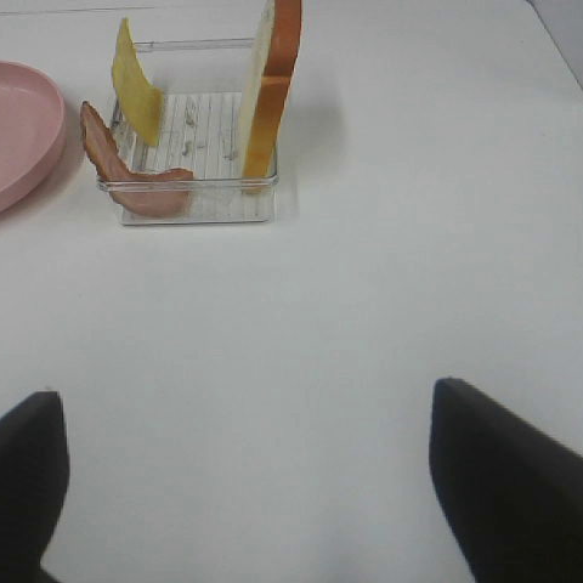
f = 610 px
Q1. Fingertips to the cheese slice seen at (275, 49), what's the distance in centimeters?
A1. 34.0

